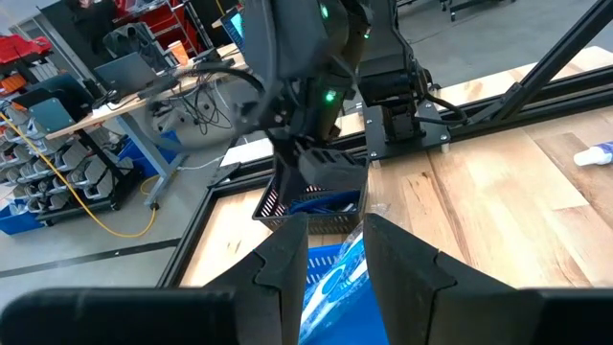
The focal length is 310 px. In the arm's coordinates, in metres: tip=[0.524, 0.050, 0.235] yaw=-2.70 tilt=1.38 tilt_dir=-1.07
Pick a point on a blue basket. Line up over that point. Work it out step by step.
Blue basket: at (358, 329)
Spot straight below the gripper: below the picture
Gap right in the picture ≈ -0.039 m
Gap up in the picture ≈ 0.103 m
Picture right, in the arm's axes = (cos(yaw), sin(yaw)) = (cos(-2.70), sin(-2.70)) = (-0.904, -0.427)
Picture up, in the arm's axes = (-sin(yaw), cos(yaw)) = (0.427, -0.904)
Move = gap right · picture right + gap up · picture up = -0.039 · (-0.904, -0.427) + 0.103 · (0.427, -0.904) = (0.079, -0.076) m
New position = tip + move = (0.524, 0.050) + (0.079, -0.076) = (0.603, -0.026) m
Distance to move = √(0.079² + (-0.076)²) = 0.110 m
Lined up already (within 0.02 m)? 0.110 ≥ 0.02, so no
